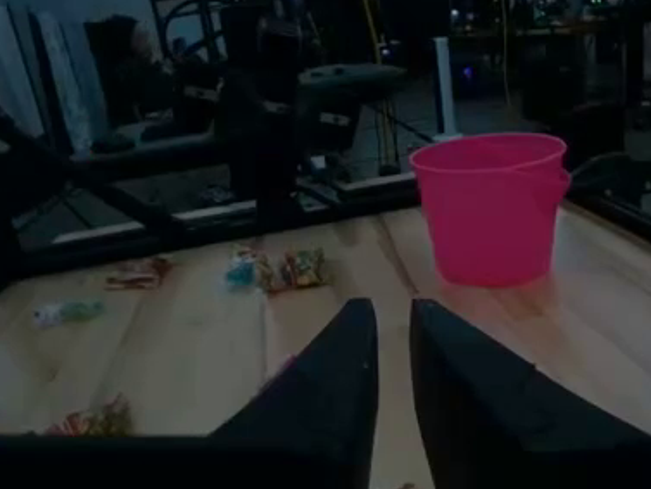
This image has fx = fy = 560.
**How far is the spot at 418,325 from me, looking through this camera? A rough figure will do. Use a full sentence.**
The image puts the spot at 418,325 at a depth of 10 cm.

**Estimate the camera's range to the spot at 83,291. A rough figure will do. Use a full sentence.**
Measured from the camera, the spot at 83,291 is 67 cm away.

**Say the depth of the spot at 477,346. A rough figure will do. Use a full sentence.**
From the look of it, the spot at 477,346 is 8 cm from the camera.

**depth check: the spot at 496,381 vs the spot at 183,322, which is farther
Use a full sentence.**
Between the spot at 496,381 and the spot at 183,322, the one lying at greater depth is the spot at 183,322.

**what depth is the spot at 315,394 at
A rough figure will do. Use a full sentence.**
From the lens, the spot at 315,394 is about 7 cm away.

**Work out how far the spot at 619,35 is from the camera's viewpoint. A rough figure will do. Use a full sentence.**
The distance between the lens and the spot at 619,35 is 400 cm.

